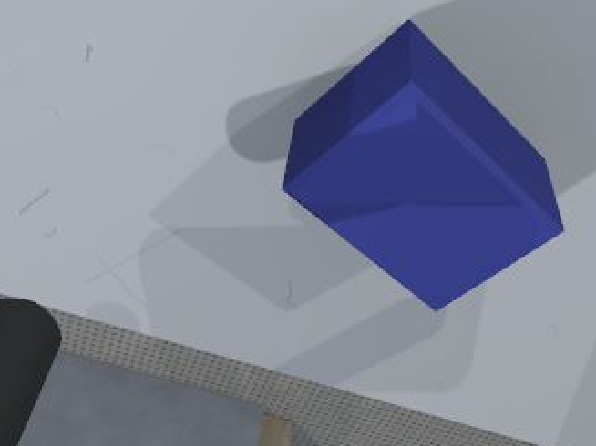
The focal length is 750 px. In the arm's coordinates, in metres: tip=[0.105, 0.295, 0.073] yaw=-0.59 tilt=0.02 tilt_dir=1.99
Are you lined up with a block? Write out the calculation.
Block: at (421, 172)
Spot straight below the gripper: (390, 258)
Gap right in the image ≈ 0.005 m
Gap up in the image ≈ 0.018 m
Image right, in the arm's axes = (cos(yaw), sin(yaw)) = (cos(-0.59), sin(-0.59)) = (0.831, -0.556)
Image up, in the arm's axes = (-sin(yaw), cos(yaw)) = (0.556, 0.831)
Move = gap right * image right + gap up * image up = 0.005 * (0.831, -0.556) + 0.018 * (0.556, 0.831) = (0.014, 0.012) m
Goal = tip + move = (0.105, 0.295) + (0.014, 0.012) = (0.119, 0.307) m
Length of the move = sqrt(0.014^2 + 0.012^2) = 0.018 m
Lined up (within 0.02 m)? 0.018 < 0.02, so yes
